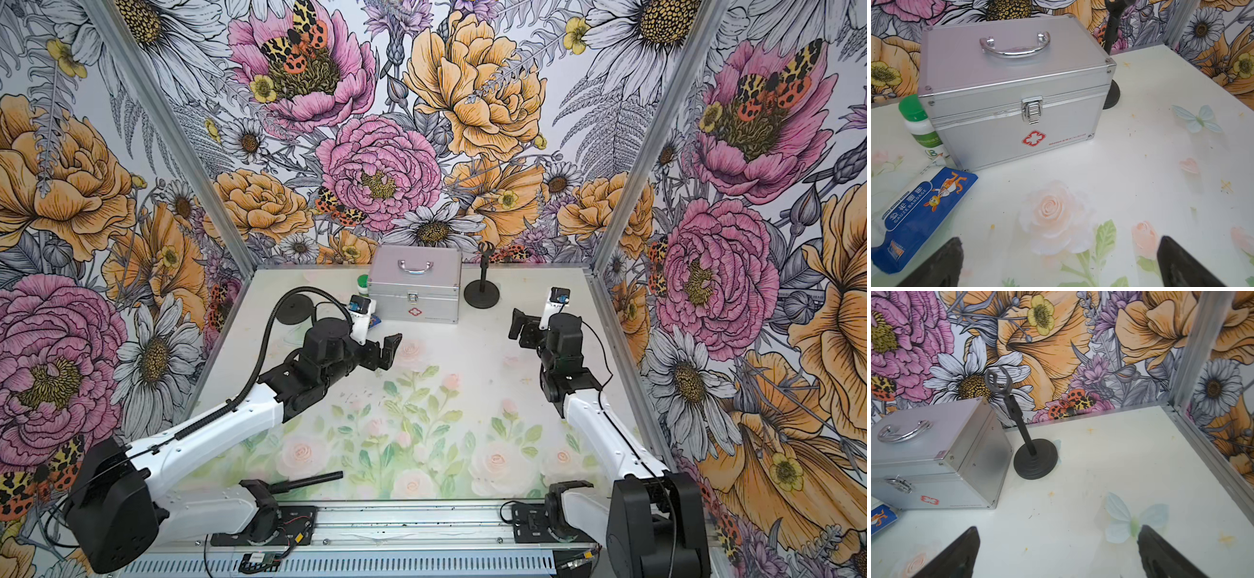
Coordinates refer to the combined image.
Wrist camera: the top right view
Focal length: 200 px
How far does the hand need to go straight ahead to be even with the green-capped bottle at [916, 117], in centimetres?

19.7 cm.

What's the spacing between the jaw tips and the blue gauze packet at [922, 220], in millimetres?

256 mm.

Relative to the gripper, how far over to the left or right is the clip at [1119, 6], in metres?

Right by 0.098 m.

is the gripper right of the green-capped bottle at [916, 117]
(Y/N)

Y.

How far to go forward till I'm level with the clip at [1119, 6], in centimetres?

33.9 cm.

